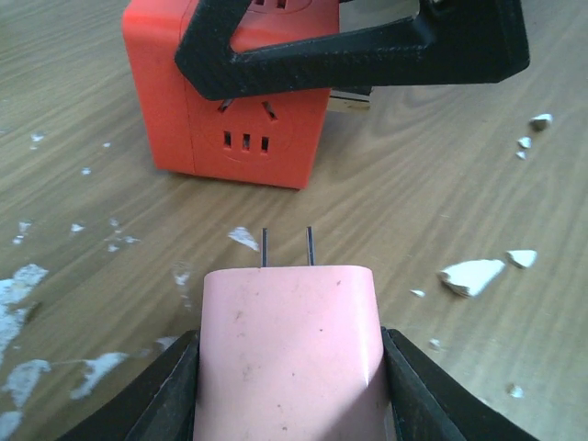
Comparing pixel 341,329 with pixel 254,249, the object at greater depth is pixel 254,249.
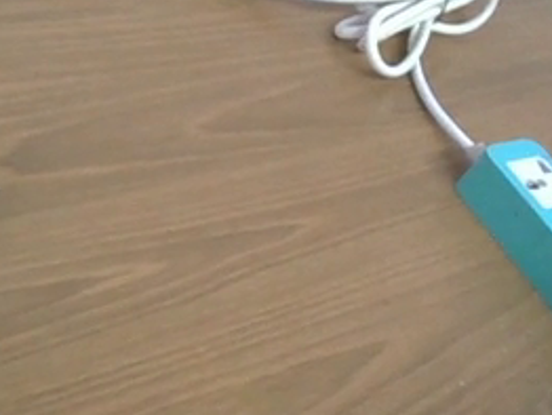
Comparing pixel 95,196 with pixel 234,154, the object at greater depth is pixel 234,154.
